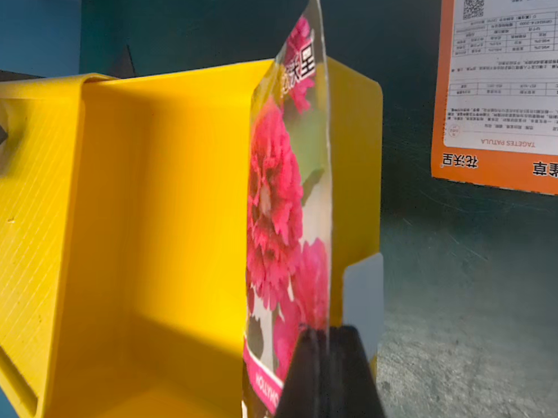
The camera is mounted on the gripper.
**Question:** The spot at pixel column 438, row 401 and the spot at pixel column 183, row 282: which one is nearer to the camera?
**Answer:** the spot at pixel column 183, row 282

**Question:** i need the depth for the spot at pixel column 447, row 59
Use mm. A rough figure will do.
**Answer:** 285 millimetres

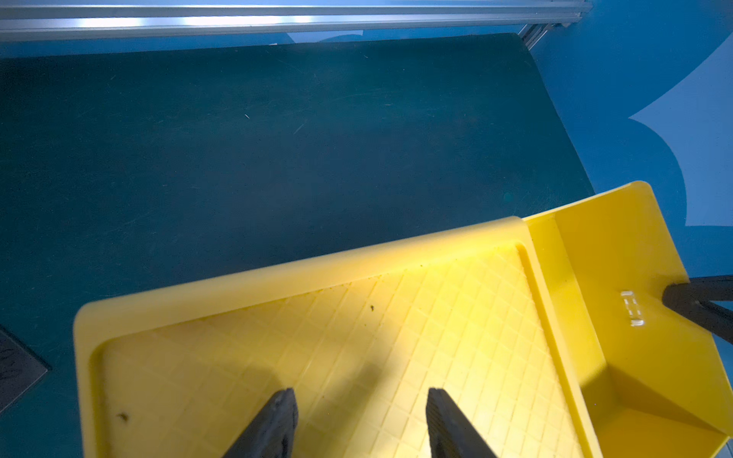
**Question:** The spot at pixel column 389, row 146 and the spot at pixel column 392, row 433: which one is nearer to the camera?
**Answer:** the spot at pixel column 392, row 433

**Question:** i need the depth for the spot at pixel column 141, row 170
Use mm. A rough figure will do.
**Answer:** 290 millimetres

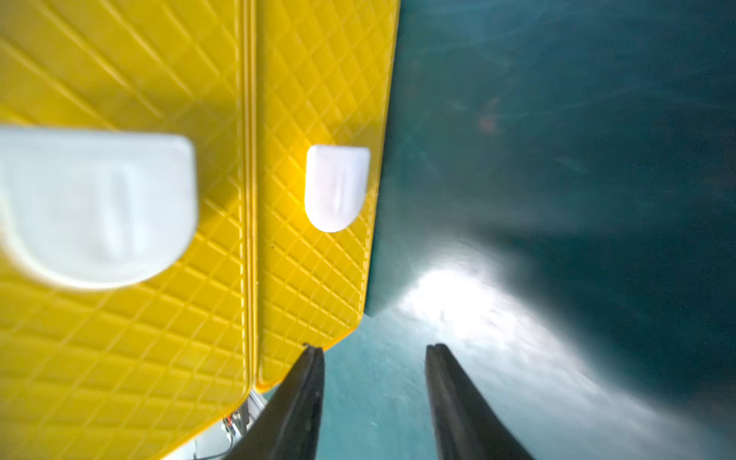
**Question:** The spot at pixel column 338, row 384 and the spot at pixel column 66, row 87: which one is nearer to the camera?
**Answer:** the spot at pixel column 66, row 87

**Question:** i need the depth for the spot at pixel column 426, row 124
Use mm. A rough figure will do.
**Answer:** 132 millimetres

